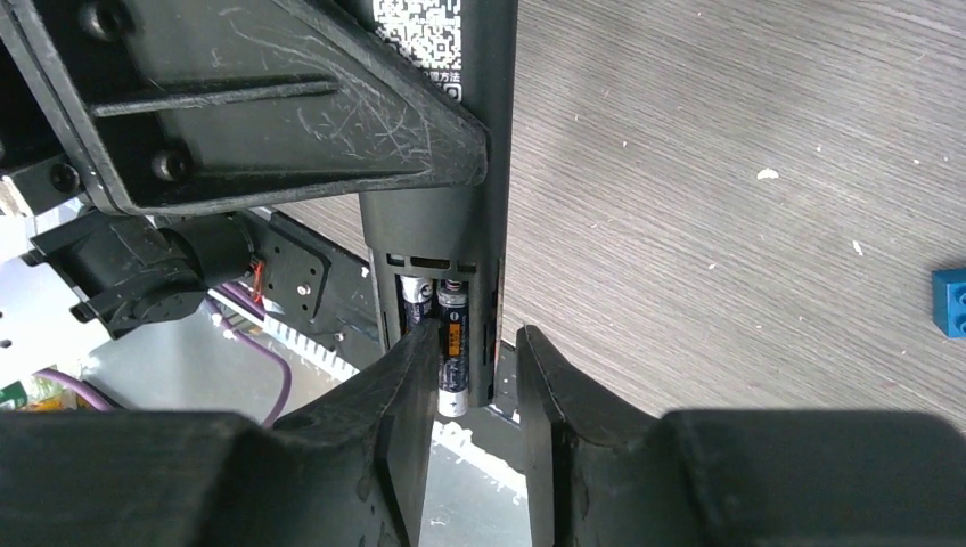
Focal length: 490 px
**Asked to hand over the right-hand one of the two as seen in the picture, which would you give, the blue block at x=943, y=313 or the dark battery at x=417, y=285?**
the blue block

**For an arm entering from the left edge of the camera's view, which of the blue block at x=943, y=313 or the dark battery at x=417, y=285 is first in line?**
the dark battery

